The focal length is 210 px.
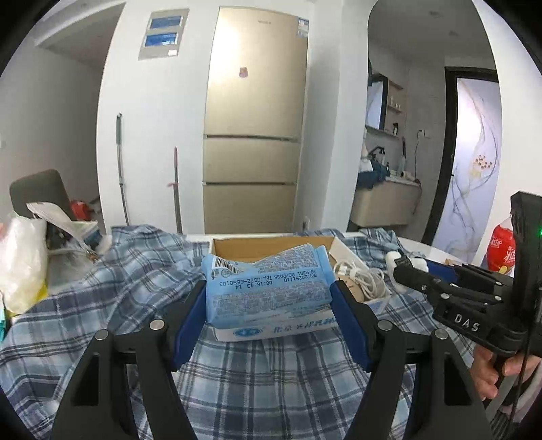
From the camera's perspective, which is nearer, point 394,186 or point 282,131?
point 282,131

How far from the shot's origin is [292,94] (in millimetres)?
936

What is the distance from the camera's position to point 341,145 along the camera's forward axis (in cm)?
121.1

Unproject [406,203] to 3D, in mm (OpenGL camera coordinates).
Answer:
(1191, 222, -1541)

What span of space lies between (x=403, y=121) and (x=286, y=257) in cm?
242.1

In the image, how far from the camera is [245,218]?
115.8 centimetres

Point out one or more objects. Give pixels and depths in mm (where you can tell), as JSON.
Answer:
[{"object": "white cable", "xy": [360, 276]}, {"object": "red bottle", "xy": [501, 243]}, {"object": "soft blue tissue pack", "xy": [267, 287], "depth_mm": 108}, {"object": "open cardboard box", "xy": [271, 245], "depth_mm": 375}]

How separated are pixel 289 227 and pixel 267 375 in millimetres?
1105

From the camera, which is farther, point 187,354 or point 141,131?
point 141,131

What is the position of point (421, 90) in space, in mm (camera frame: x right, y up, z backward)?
(1587, 1461, -1388)

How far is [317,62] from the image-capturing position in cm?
120.1

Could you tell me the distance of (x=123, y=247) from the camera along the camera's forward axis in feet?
0.952

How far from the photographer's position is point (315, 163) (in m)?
1.440

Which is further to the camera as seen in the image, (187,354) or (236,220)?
(236,220)

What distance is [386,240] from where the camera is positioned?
48.2 cm

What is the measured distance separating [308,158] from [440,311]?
5.124ft

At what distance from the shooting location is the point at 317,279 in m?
0.115

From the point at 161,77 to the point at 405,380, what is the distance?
1830mm
